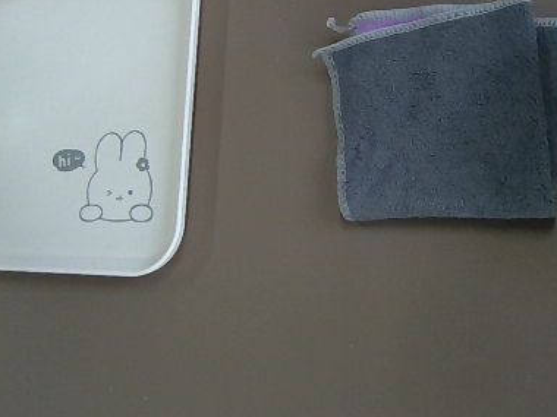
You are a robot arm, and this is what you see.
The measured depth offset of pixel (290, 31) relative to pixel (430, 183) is 5.9 cm.
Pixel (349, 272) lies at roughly 40.3 cm from the camera.
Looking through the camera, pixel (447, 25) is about 38.0 cm away.
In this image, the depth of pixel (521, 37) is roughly 36.2 cm.
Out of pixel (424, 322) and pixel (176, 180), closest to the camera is pixel (424, 322).
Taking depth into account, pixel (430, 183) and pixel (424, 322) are 7.9 cm apart.
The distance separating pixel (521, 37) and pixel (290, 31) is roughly 14.8 cm.
